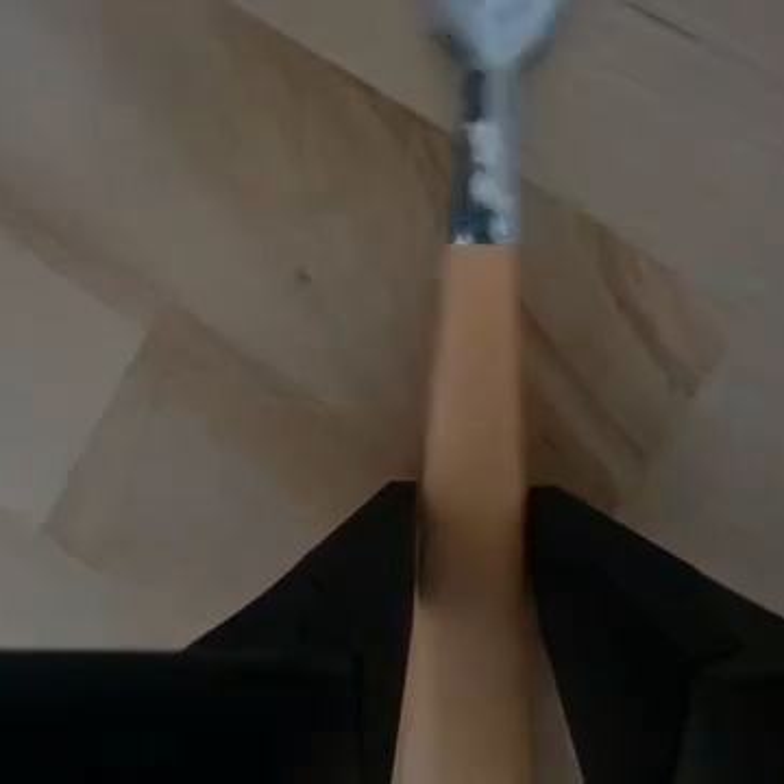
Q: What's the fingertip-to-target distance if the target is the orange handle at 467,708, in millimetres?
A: roughly 27 millimetres
